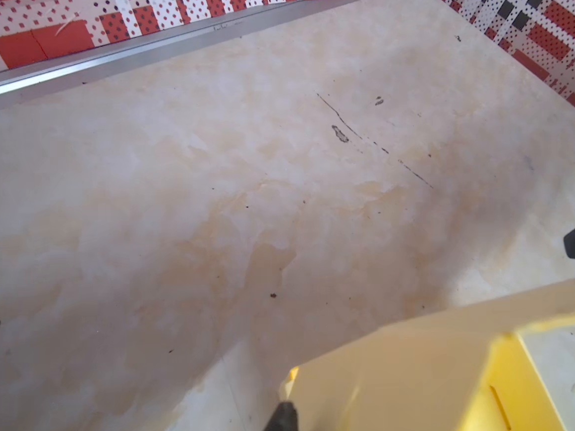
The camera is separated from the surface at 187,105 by 30 cm.
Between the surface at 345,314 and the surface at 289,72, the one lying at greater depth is the surface at 289,72.
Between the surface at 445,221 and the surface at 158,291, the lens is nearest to the surface at 158,291.
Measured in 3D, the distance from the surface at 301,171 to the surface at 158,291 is 14 cm.
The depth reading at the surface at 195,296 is 22 cm.
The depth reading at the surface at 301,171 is 29 cm.
